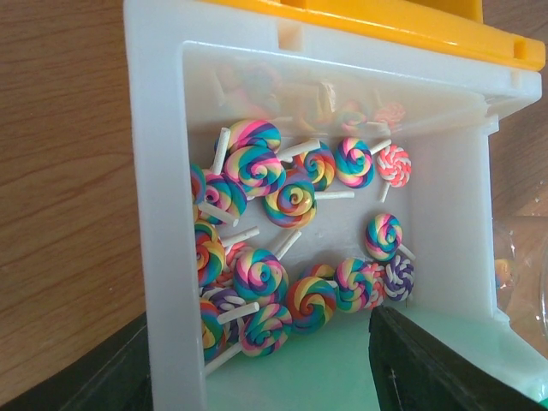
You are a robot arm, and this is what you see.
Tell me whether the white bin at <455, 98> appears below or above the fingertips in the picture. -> above
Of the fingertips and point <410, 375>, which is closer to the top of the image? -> the fingertips
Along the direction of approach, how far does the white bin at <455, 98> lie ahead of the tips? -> 5.3cm
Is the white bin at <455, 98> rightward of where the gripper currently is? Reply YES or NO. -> YES
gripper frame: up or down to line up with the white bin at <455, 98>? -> up
